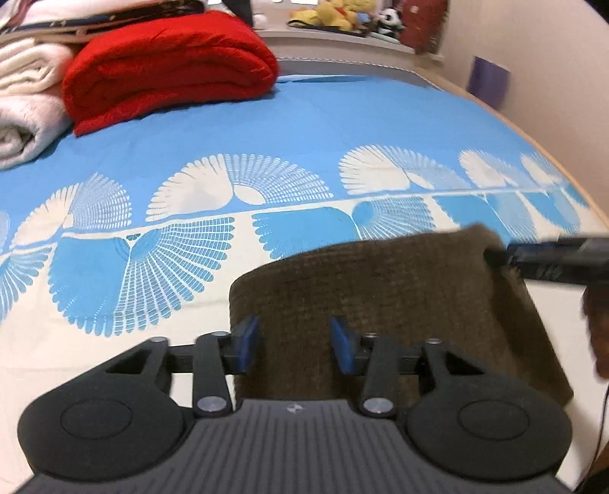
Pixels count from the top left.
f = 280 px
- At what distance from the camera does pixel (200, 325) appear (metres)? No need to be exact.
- Looks like 0.28 metres.
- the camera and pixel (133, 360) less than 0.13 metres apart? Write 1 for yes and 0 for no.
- 1
